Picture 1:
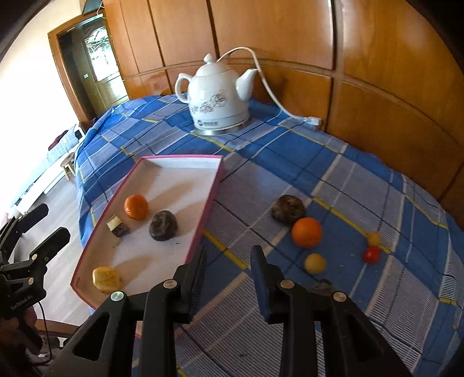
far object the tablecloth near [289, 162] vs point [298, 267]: The tablecloth near [289, 162]
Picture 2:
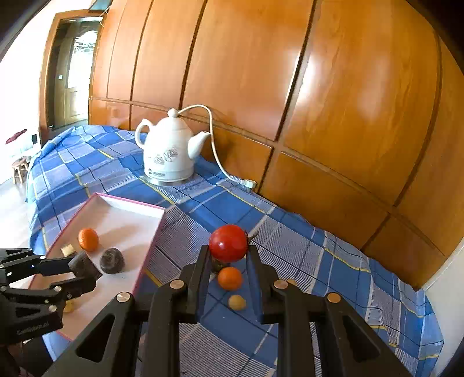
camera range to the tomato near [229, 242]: 110 millimetres
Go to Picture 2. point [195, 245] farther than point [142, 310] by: 270 millimetres
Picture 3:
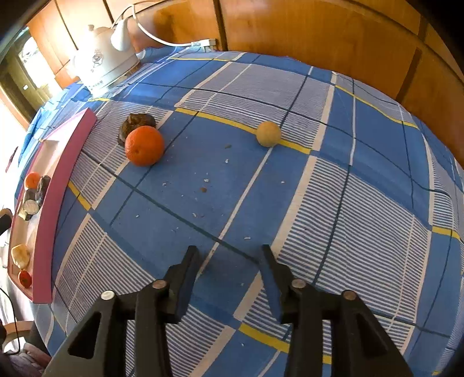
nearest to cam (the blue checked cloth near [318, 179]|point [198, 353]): Point [198, 353]
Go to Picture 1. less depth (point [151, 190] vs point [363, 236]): Point [363, 236]
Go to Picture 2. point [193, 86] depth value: 511 millimetres
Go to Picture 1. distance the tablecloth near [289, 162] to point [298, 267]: 197 millimetres
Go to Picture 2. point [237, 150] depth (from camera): 534 millimetres
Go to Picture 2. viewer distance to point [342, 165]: 383 millimetres
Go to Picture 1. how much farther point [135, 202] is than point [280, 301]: 185 millimetres
